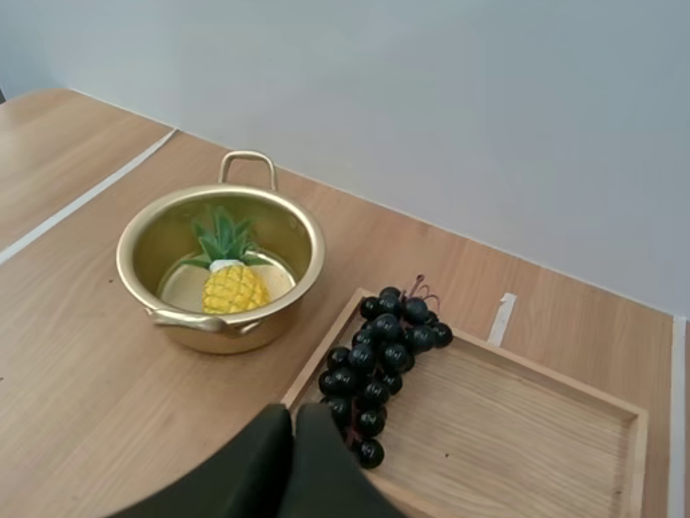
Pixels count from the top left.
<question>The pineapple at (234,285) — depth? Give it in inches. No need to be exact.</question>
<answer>In this image, the depth of the pineapple at (234,285) is roughly 17 inches.</answer>
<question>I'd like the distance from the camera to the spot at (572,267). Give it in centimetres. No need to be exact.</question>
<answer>The z-distance from the camera to the spot at (572,267) is 54 centimetres.</answer>
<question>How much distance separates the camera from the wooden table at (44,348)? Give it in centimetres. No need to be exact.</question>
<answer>In this image, the depth of the wooden table at (44,348) is roughly 43 centimetres.</answer>
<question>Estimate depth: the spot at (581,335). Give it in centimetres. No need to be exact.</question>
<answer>Measured from the camera, the spot at (581,335) is 49 centimetres away.</answer>
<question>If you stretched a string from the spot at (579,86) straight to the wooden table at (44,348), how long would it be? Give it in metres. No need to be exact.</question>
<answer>In the real scene, the spot at (579,86) and the wooden table at (44,348) are separated by 0.49 metres, point to point.</answer>
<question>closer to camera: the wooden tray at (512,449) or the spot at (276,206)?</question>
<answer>Of the wooden tray at (512,449) and the spot at (276,206), nearest the camera position is the wooden tray at (512,449).</answer>
